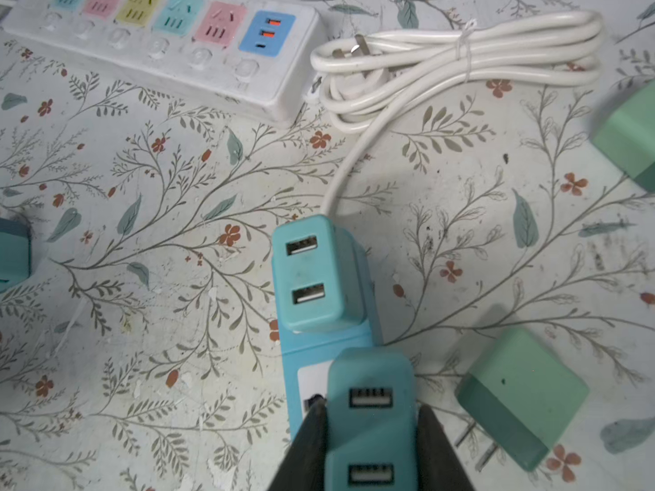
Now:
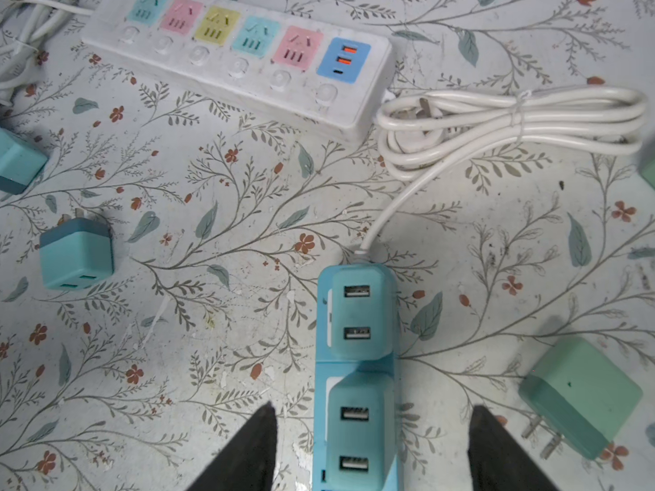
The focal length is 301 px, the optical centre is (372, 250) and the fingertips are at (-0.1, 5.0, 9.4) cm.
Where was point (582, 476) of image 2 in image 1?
[527, 489]
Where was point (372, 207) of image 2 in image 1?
[303, 192]
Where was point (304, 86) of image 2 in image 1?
[225, 63]
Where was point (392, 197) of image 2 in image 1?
[324, 179]
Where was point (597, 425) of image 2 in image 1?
[534, 429]
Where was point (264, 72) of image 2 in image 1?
[184, 51]
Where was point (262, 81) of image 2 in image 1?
[181, 60]
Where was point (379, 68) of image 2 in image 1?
[304, 38]
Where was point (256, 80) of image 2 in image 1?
[175, 60]
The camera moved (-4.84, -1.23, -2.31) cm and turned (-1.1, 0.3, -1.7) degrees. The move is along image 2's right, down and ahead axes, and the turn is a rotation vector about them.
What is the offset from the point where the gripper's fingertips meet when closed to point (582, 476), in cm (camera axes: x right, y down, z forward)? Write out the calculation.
In image 1: (527, 489)
Lens distortion: small
With the camera's turn undone = (527, 489) rotated by (1.1, -0.3, 1.7) degrees = (516, 483)
Parallax in x = 516 - 582 = -66 px
Pixels from centre = 516 - 372 = 144 px
Depth = (focal length · move right - pixels from centre · move ahead) / parallax = (301 · (-4.84) - 144 · (-2.31)) / (-66) = (-1456.84 - (-332.64)) / (-66) = -1124.2 / (-66) = 17.0 cm
Right of the camera ≈ 11.9 cm
Down from the camera ≈ 12.0 cm
From the fingertips = (right, down, depth) - fingertips = (11.9, 12.0, 17.0) - (-0.1, 5.0, 9.4) = (12.0, 7.0, 7.6) cm
Between the fingers? no
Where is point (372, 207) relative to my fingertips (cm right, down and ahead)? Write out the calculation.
In image 1: (303, 192)
Lens distortion: small
With the camera's turn undone = (303, 192) rotated by (1.1, -0.3, 1.7) degrees = (303, 184)
Parallax in x = 303 - 372 = -69 px
Pixels from centre = 303 - 372 = -69 px
Depth = (focal length · move right - pixels from centre · move ahead) / parallax = (301 · (-4.84) - (-69) · (-2.31)) / (-69) = (-1456.84 - 159.39) / (-69) = -1616.23 / (-69) = 23.4 cm
Right of the camera ≈ 0.0 cm
Down from the camera ≈ -3.2 cm
From the fingertips = (right, down, depth) - fingertips = (0.0, -3.2, 23.4) - (-0.1, 5.0, 9.4) = (0.1, -8.2, 14.0) cm
Between the fingers? no
